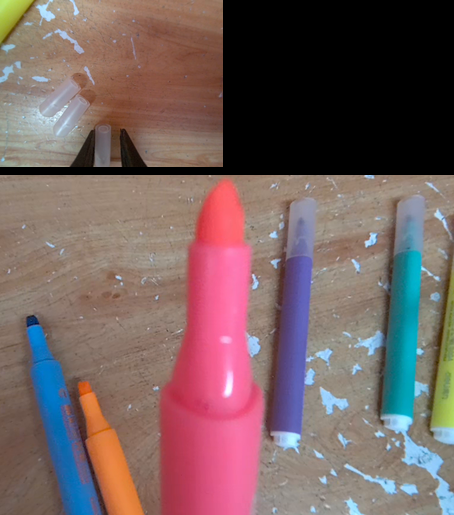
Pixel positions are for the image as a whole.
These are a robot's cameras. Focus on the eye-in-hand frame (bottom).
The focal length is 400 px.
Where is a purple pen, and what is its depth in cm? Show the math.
Pixel: (291, 342)
Opposite edges: (283, 446), (302, 199)
Span in the image = sqrt((302 - 283)^2 + (446 - 199)^2) = 248 px
Physical span: about 13.3 cm
Distance = focal length * physical span / span in the image = 400 * 13.3 / 248 = 21.5 cm
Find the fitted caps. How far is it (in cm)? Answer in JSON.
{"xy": [301, 223], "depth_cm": 23.1}
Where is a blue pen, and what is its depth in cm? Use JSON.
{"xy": [69, 453], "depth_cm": 18.7}
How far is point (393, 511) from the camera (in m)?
0.21
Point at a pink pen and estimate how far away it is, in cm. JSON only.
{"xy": [210, 392], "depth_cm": 5.2}
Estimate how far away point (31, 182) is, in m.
0.23
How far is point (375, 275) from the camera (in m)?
0.24
